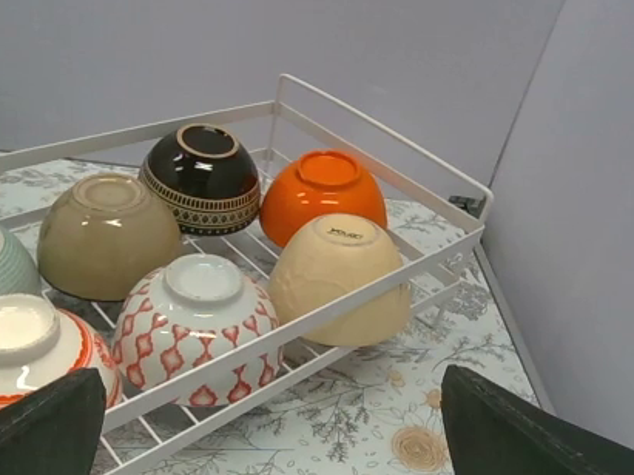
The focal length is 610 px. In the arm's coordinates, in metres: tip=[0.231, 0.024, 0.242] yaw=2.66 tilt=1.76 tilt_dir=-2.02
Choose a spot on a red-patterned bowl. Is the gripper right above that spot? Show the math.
Red-patterned bowl: pixel (199, 320)
Going straight down, the gripper lands: below the image
Gap right in the image ~ -0.029 m
Gap up in the image ~ 0.174 m
Image right, in the arm's axes = (cos(yaw), sin(yaw)) = (cos(2.66), sin(2.66)) = (-0.886, 0.463)
Image up, in the arm's axes = (-sin(yaw), cos(yaw)) = (-0.463, -0.886)
Move = gap right * image right + gap up * image up = -0.029 * (-0.886, 0.463) + 0.174 * (-0.463, -0.886) = (-0.055, -0.168) m
Target = tip + move = (0.231, 0.024) + (-0.055, -0.168) = (0.176, -0.144) m
Distance to move = sqrt((-0.055)**2 + (-0.168)**2) = 0.177 m
Lined up (within 0.02 m)? 0.177 >= 0.02, so no
